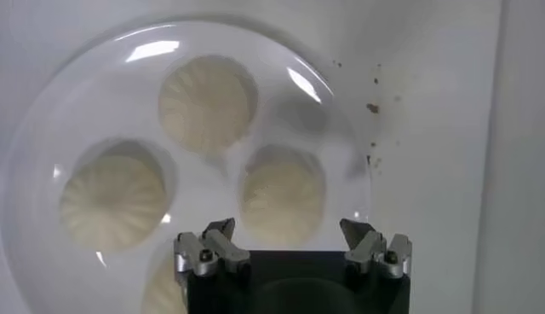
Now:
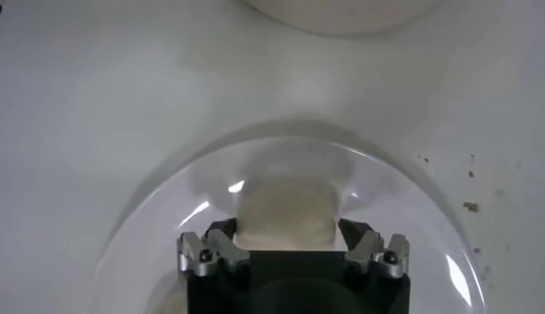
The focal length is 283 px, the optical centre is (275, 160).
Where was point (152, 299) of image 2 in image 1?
[79, 170]
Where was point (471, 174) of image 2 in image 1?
[376, 81]
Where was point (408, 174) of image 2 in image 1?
[322, 76]
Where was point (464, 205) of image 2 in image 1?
[367, 106]
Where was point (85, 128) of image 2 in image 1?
out of view
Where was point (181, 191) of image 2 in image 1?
[105, 68]
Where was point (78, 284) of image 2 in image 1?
[1, 156]
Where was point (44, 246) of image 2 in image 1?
out of view
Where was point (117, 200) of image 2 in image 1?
[39, 78]
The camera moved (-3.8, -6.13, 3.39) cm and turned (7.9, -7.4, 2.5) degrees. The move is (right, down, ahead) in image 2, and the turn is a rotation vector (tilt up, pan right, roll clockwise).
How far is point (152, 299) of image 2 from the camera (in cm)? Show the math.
In image 1: (79, 170)
Lens distortion: small
Without the rotation = (79, 170) rotated by (-7.9, 7.4, -2.5) degrees = (128, 215)
Parallax in y = 215 - 299 = -84 px
Pixels from centre = 215 - 160 = 55 px
Depth = (focal length * move down - pixels from centre * move ahead) / parallax = (283 * (-6.13) - 55 * 3.39) / (-84) = (-1734.79 - 186.45) / (-84) = -1921.24 / (-84) = 22.9 cm
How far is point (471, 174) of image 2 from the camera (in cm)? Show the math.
In image 1: (376, 81)
Lens distortion: small
Without the rotation = (376, 81) rotated by (-7.9, 7.4, -2.5) degrees = (413, 113)
Parallax in y = 113 - 174 = -61 px
Pixels from centre = 113 - 160 = -47 px
Depth = (focal length * move down - pixels from centre * move ahead) / parallax = (283 * (-6.13) - (-47) * 3.39) / (-61) = (-1734.79 - (-159.33)) / (-61) = -1575.46 / (-61) = 25.8 cm
